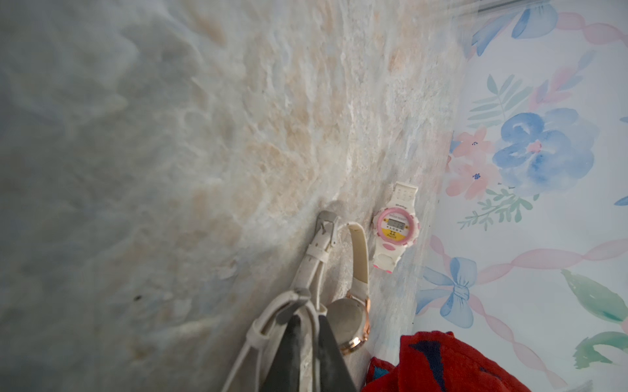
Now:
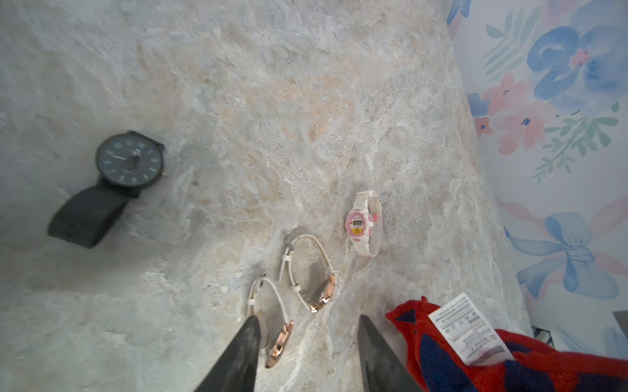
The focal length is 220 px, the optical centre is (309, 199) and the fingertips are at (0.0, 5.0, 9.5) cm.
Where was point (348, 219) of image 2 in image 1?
[383, 214]
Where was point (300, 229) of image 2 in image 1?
[337, 206]
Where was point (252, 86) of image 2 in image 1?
out of view
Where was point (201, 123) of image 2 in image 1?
out of view
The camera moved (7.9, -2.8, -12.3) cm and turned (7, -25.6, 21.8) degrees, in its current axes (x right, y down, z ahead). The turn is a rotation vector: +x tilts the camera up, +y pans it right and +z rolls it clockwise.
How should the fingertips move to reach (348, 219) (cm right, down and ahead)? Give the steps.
In image 1: (383, 214)
Lens distortion: small
Without the rotation = (383, 214) rotated by (-7, 25.6, -21.8) degrees = (528, 189)
Parallax in x = 528 − 348 = 180 px
Pixels from centre = 528 − 309 = 219 px
Depth = (focal length × move right − pixels from centre × move ahead) ÷ parallax = (220 × 7.9 − 219 × (-12.3)) ÷ 180 = (1738 − (-2693.7)) ÷ 180 = 4431.7 ÷ 180 = 24.6 cm
Right of the camera = (x − centre x) × depth ÷ focal length = (348 − 309) × 24.6 ÷ 220 = 4.4 cm
Down from the camera = (y − centre y) × depth ÷ focal length = (219 − 199) × 24.6 ÷ 220 = 2.2 cm
Offset = (right, down, depth) − fingertips = (4.4, 2.2, 24.6) − (0.0, 5.0, 9.5) = (4.4, -2.8, 15.1) cm
Between the fingers? no
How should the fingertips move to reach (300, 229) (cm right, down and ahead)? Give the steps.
In image 1: (337, 206)
Lens distortion: small
Without the rotation = (337, 206) rotated by (-7, 25.6, -21.8) degrees = (456, 202)
Parallax in x = 456 − 300 = 156 px
Pixels from centre = 456 − 309 = 147 px
Depth = (focal length × move right − pixels from centre × move ahead) ÷ parallax = (220 × 7.9 − 147 × (-12.3)) ÷ 156 = (1738 − (-1808.1)) ÷ 156 = 3546.1 ÷ 156 = 22.7 cm
Right of the camera ≈ -1.0 cm
Down from the camera ≈ 2.9 cm
Offset = (right, down, depth) − fingertips = (-1.0, 2.9, 22.7) − (0.0, 5.0, 9.5) = (-1.0, -2.1, 13.2) cm
Between the fingers? no
